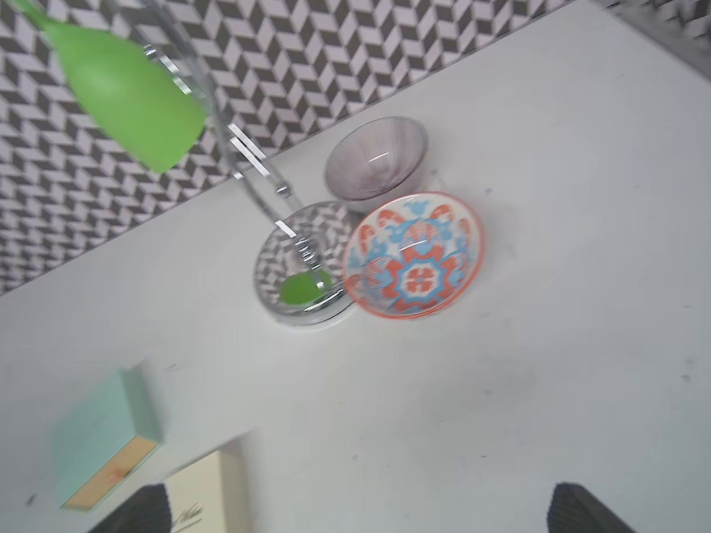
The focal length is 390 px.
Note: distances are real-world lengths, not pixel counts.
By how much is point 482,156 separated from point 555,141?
0.070 metres

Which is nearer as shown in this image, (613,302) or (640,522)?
(640,522)

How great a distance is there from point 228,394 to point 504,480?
0.812 feet

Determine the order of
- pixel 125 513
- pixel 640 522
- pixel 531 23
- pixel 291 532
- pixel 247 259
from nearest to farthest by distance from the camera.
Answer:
1. pixel 125 513
2. pixel 640 522
3. pixel 291 532
4. pixel 247 259
5. pixel 531 23

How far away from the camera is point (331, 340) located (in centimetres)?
37.3

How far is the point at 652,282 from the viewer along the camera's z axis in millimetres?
318

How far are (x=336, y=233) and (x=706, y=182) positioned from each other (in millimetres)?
318

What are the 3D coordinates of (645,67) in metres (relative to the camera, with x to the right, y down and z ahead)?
(0.302, -0.196, 0.446)

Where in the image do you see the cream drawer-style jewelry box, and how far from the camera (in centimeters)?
[218, 514], 28.3 centimeters

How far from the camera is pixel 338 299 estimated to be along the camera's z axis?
0.380 meters

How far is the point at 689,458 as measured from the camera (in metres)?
0.253

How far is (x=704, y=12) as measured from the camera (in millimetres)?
469

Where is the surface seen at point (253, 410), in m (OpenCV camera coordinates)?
(-0.097, 0.126, 0.355)

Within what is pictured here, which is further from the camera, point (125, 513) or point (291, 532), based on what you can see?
point (291, 532)

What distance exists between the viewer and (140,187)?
62.0 centimetres

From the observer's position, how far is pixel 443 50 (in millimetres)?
581

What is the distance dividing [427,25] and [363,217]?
0.328 meters

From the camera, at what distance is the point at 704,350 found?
28.4 centimetres
